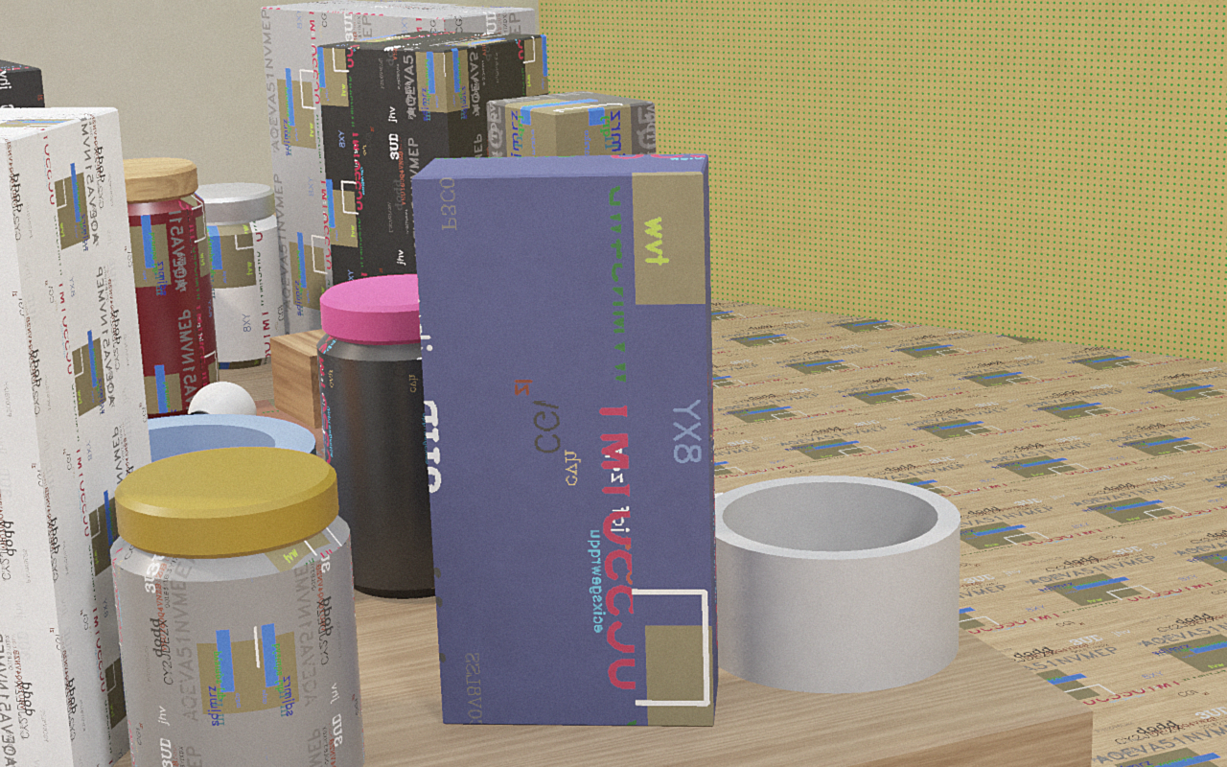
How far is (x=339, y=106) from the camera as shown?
87.7cm

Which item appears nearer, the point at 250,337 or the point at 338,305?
the point at 338,305

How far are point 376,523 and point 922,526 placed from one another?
20.6 cm

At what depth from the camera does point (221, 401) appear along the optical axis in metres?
0.957

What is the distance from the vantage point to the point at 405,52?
84.8 centimetres

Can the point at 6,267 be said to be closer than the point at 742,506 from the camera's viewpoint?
Yes

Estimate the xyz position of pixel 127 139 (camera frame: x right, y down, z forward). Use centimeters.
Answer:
(-92.6, -46.4, 382.5)

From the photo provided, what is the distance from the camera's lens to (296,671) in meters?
0.587

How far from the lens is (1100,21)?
156.15 inches

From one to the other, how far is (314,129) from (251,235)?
0.074 m

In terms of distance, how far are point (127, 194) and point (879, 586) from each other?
0.487 metres

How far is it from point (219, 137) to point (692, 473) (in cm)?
351.5

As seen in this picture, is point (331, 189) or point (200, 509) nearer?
point (200, 509)

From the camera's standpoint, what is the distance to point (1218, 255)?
12.904ft

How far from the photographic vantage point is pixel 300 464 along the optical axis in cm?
61.0

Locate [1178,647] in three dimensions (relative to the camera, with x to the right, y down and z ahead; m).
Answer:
(0.732, 0.342, 2.603)

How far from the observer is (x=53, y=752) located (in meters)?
0.615

